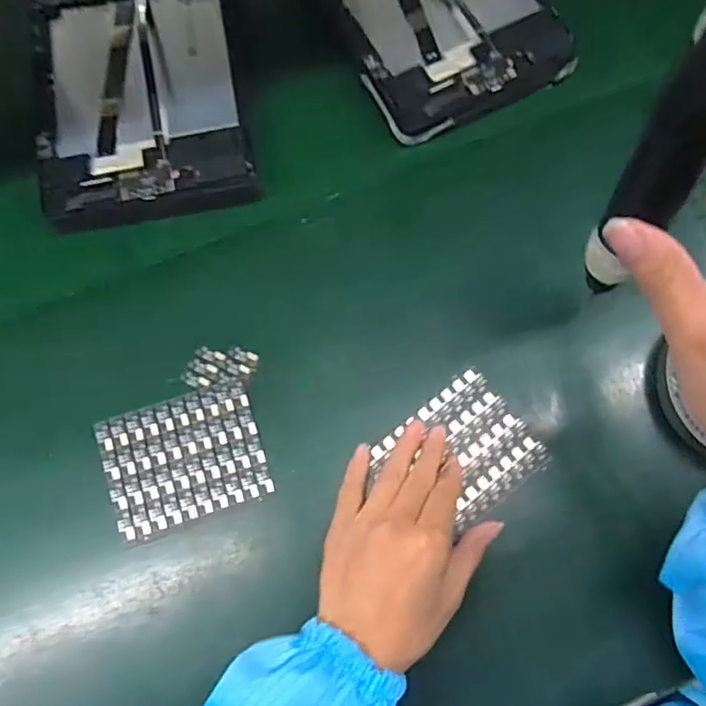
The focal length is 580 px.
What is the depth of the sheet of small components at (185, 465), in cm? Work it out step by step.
Edges: (107, 486), (260, 437)
True size: about 10.5 cm
Size in pixels = sqrt((260 - 107)^2 + (486 - 437)^2) = 161 px
Distance = focal length * true size / size in pixels = 580 * 10.5 / 161 = 37.8 cm
